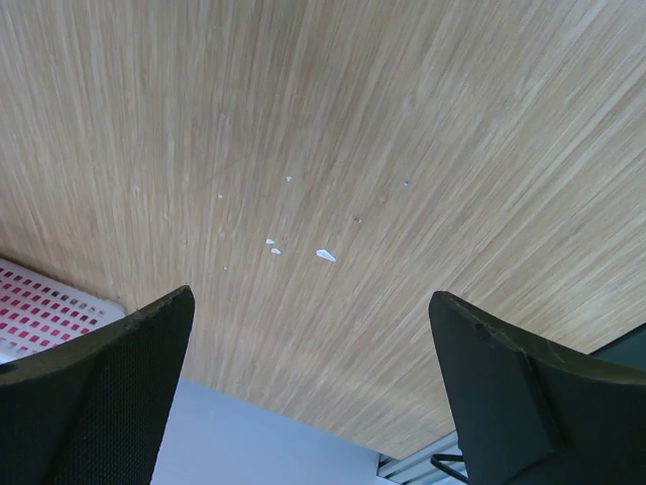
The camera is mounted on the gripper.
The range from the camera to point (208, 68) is 22.3 cm.
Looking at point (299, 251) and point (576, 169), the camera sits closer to point (576, 169).
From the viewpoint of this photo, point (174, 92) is 23.9 cm away.
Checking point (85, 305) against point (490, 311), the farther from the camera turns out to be point (85, 305).
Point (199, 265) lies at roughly 35.7 cm from the camera.
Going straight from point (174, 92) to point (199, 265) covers 16.3 cm.
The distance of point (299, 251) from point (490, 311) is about 15.5 cm.
